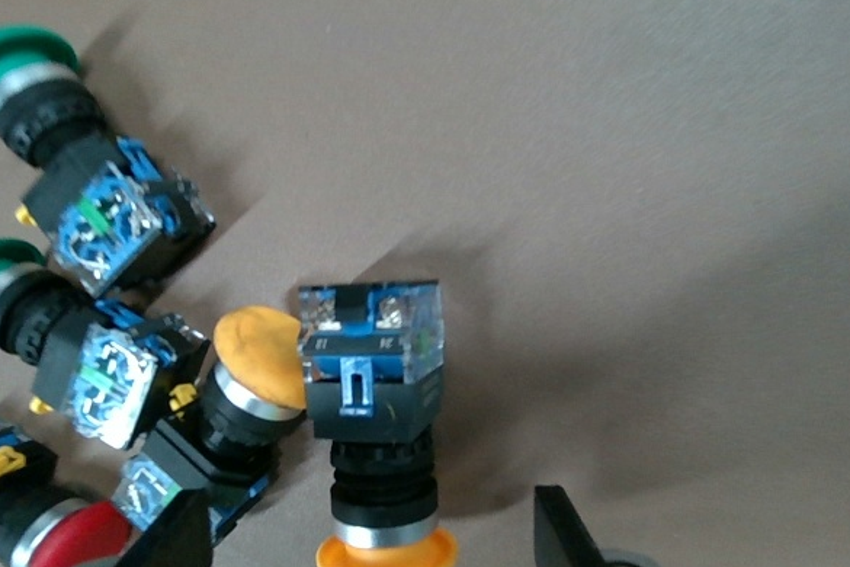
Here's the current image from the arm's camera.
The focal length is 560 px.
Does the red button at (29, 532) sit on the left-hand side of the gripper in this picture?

yes

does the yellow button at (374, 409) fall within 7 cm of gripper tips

yes

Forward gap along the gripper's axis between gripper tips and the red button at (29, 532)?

0.020 m

